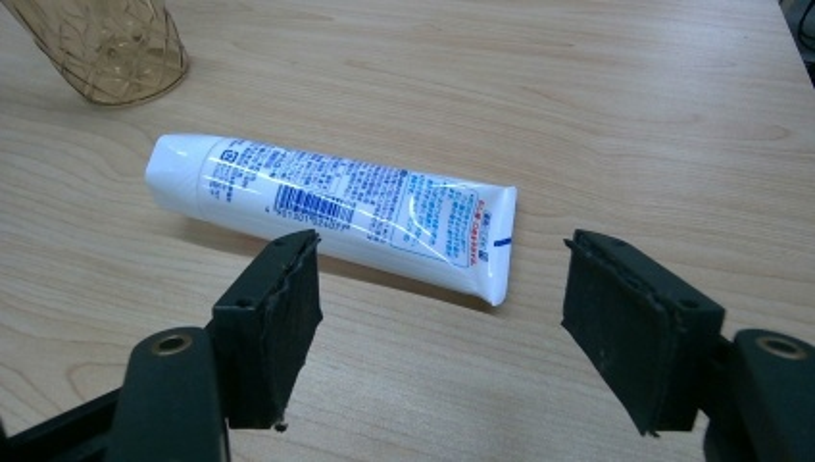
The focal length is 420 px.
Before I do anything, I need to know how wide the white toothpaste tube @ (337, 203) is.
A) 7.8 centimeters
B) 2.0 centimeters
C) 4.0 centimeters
C

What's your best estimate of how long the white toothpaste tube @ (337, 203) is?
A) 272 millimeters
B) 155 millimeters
B

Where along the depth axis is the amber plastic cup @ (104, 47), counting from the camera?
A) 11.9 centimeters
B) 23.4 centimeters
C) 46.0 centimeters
B

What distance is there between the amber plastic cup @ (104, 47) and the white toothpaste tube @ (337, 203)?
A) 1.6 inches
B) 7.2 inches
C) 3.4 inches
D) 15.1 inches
B

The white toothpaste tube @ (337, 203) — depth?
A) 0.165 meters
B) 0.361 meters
A

